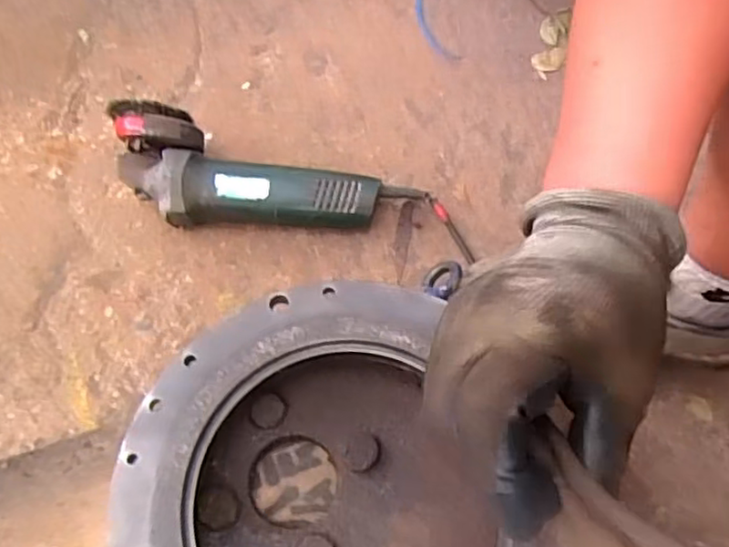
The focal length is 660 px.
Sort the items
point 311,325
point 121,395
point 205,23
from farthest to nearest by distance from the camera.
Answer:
point 205,23
point 121,395
point 311,325

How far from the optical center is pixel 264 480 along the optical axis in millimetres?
608

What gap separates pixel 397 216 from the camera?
2.352ft

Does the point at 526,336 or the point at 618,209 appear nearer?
the point at 526,336

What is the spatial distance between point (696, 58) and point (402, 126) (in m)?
0.475

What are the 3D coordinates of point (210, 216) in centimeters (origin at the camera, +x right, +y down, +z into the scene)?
(-15.9, -5.8, 67.5)

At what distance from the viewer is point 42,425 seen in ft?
2.124

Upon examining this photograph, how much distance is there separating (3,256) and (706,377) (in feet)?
2.447

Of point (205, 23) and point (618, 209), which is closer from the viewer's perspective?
point (618, 209)

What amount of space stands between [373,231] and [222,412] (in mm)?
268

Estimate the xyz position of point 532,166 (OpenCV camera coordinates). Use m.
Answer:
(0.188, -0.120, 0.735)

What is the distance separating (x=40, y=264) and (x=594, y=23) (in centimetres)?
61.9

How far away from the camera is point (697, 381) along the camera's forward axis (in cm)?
64.2

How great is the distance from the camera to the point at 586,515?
0.260m

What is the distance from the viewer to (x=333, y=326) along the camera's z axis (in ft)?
1.847

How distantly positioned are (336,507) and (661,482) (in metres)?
0.302

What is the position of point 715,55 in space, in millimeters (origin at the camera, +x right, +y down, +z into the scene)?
(162, -101, 304)

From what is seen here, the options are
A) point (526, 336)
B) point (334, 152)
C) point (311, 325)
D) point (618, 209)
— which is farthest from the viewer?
point (334, 152)

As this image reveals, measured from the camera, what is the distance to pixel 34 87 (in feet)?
2.673

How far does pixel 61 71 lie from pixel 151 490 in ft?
1.857

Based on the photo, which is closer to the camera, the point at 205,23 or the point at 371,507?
the point at 371,507

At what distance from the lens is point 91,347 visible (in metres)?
0.674

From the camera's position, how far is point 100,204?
29.13 inches
